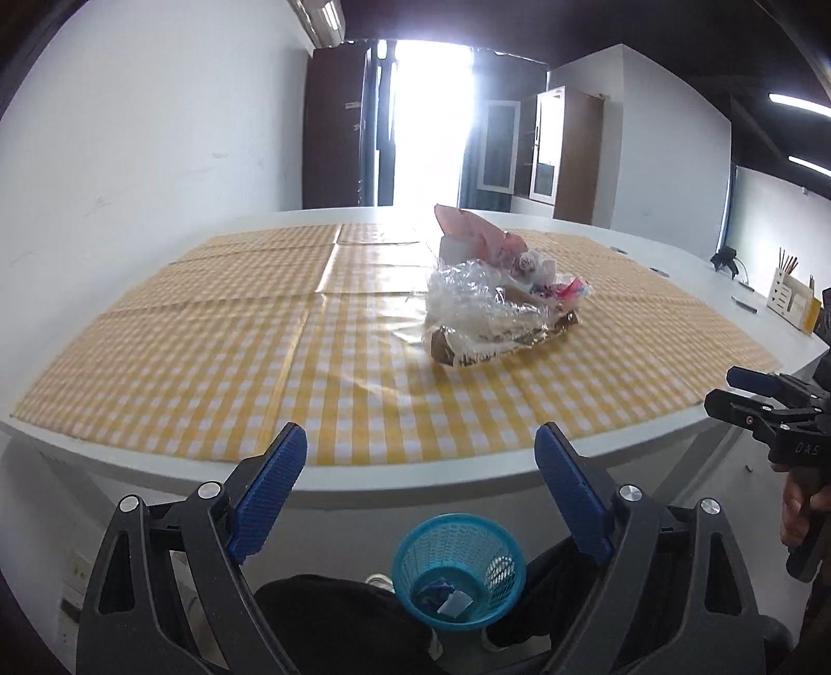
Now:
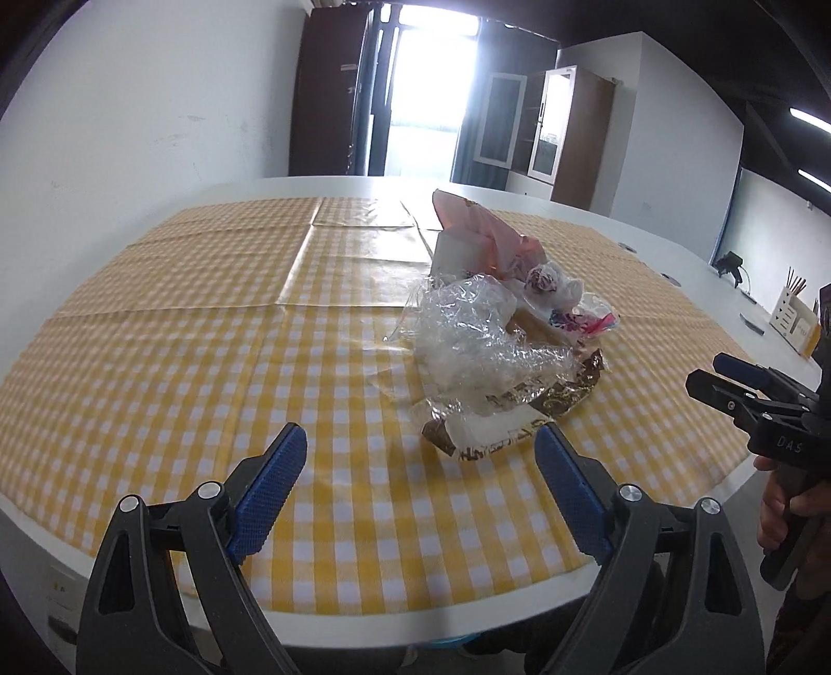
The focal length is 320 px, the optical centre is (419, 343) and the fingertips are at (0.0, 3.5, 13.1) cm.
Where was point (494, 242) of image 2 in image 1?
[485, 241]
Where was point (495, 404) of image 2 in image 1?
[486, 340]
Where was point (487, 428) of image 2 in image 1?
[479, 346]
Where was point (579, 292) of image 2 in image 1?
[553, 268]
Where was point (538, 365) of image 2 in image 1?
[520, 316]
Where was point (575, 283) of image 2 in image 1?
[549, 262]
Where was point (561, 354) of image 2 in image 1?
[539, 310]
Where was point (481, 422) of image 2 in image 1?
[475, 344]
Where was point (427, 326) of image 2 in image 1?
[434, 290]
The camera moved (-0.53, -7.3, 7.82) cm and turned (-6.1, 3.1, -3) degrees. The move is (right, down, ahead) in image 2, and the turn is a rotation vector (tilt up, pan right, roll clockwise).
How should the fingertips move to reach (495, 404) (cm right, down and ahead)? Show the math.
In image 1: (486, 340)
Lens distortion: small
Corrected for the turn = (486, 340) rotated by (6.1, -3.1, 3) degrees = (469, 309)
Disparity in y = 309 - 404 = -95 px
Pixels from centre = 309 - 343 = -34 px
Depth = (focal length * move down - pixels from centre * move ahead) / disparity = (320 * (-7.3) - (-34) * 7.82) / (-95) = (-2336 - (-265.88)) / (-95) = -2070.12 / (-95) = 21.8 cm
Right of the camera ≈ 5.3 cm
Down from the camera ≈ 4.3 cm
From the fingertips = (right, down, depth) - fingertips = (5.3, 4.3, 21.8) - (0.0, 3.5, 13.1) = (5.3, 0.8, 8.7) cm
Would the fingertips close on that exact spot? no
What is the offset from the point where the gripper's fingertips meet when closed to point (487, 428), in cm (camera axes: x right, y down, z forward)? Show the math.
In image 1: (479, 346)
Lens distortion: small
Corrected for the turn = (479, 346) rotated by (6.1, -3.1, 3) degrees = (462, 315)
Disparity in y = 315 - 428 = -113 px
Pixels from centre = 315 - 343 = -28 px
Depth = (focal length * move down - pixels from centre * move ahead) / disparity = (320 * (-7.3) - (-28) * 7.82) / (-113) = (-2336 - (-218.96)) / (-113) = -2117.04 / (-113) = 18.7 cm
Right of the camera ≈ 4.2 cm
Down from the camera ≈ 5.2 cm
From the fingertips = (right, down, depth) - fingertips = (4.2, 5.2, 18.7) - (0.0, 3.5, 13.1) = (4.2, 1.7, 5.6) cm
Would the fingertips close on that exact spot? no
